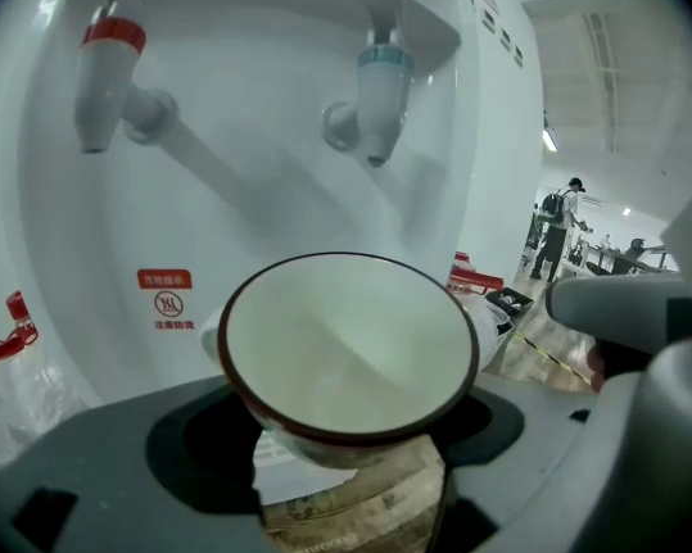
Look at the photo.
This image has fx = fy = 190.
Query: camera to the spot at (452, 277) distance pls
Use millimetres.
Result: 302
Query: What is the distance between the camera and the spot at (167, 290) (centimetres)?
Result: 9.5
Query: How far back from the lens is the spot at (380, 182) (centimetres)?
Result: 12.2
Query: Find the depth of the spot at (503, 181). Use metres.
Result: 0.583
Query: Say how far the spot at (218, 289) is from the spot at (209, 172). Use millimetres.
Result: 69
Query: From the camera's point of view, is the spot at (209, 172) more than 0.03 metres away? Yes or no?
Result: Yes.
